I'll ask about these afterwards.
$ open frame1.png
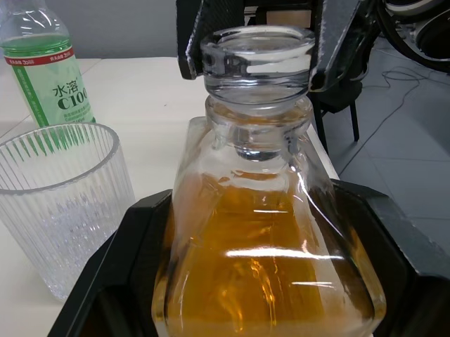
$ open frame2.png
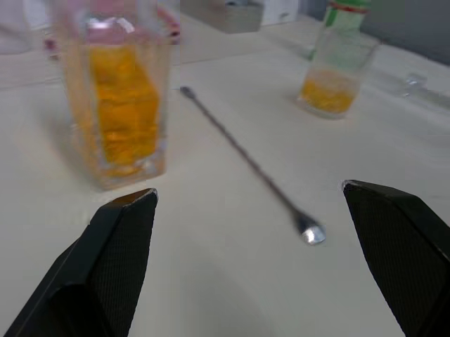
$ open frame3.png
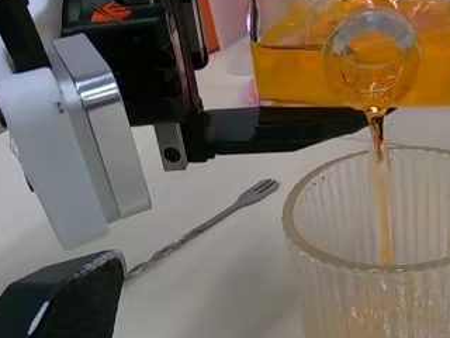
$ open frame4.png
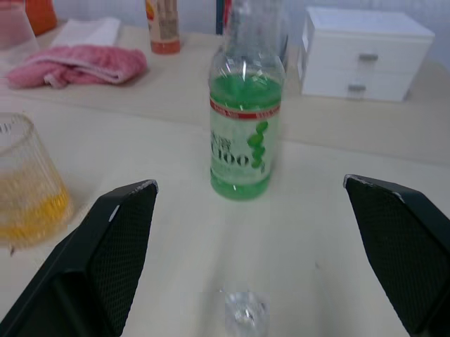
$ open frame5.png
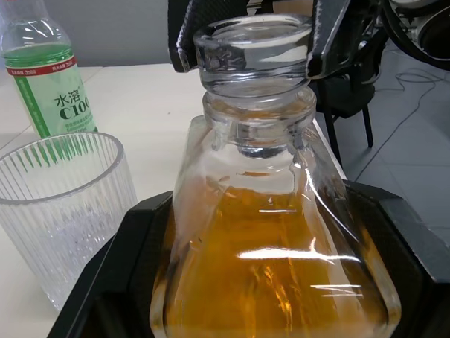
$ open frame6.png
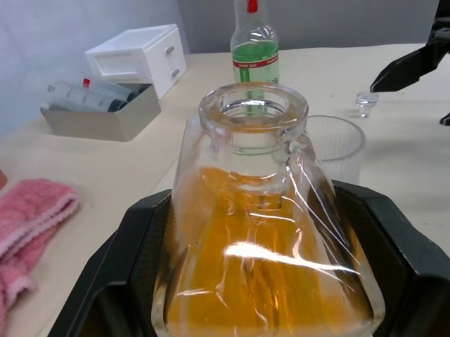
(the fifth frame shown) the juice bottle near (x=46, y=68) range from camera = 0.27m
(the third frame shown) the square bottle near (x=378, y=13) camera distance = 0.17m
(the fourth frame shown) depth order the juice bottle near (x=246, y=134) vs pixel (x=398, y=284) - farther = the juice bottle near (x=246, y=134)
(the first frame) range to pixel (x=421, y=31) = 0.23m
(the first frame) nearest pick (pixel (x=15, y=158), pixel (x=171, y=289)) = pixel (x=171, y=289)
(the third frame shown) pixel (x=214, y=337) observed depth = 0.26m
